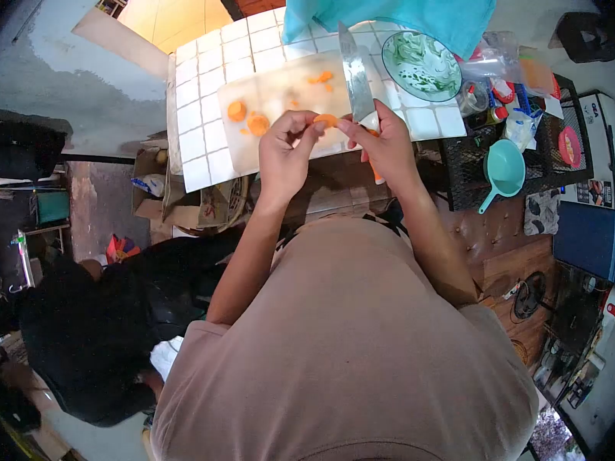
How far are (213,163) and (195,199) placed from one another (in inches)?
13.02

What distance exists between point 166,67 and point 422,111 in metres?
0.735

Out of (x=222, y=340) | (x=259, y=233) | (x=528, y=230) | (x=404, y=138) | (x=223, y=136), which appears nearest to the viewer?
(x=222, y=340)

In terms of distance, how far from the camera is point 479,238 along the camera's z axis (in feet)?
3.120

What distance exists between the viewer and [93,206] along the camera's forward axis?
1575 mm

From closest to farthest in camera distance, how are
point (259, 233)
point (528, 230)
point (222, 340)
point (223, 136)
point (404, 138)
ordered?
point (222, 340) → point (404, 138) → point (259, 233) → point (223, 136) → point (528, 230)

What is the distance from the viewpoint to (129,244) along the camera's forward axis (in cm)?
150.3

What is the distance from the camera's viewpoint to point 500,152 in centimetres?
53.4

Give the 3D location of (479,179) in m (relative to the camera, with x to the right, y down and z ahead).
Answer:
(0.571, -0.165, 0.617)

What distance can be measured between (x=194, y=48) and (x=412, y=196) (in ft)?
2.307

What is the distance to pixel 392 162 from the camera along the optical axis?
0.282 metres

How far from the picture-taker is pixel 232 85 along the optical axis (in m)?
0.492

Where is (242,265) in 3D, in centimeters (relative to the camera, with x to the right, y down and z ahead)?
(-9.8, 5.3, 34.2)

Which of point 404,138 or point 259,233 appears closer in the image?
point 404,138

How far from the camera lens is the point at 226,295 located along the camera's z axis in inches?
13.67

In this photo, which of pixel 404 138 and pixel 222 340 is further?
pixel 404 138

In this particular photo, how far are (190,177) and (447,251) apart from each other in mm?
587

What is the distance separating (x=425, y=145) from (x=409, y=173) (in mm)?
1055

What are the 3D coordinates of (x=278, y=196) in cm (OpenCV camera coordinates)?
(-4.0, -4.6, 31.6)

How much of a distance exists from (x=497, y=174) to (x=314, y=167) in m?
1.110

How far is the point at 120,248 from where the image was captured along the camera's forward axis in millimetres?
1518

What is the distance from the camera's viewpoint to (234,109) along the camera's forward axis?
0.480 meters
